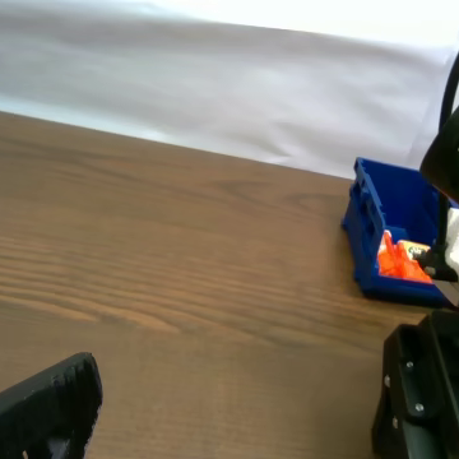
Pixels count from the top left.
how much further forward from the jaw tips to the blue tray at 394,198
That'd be 39.7 cm.
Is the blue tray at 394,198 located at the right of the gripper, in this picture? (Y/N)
Y
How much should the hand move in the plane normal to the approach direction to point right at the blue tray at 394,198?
You'd move 9.9 cm to the right and 11.3 cm down.
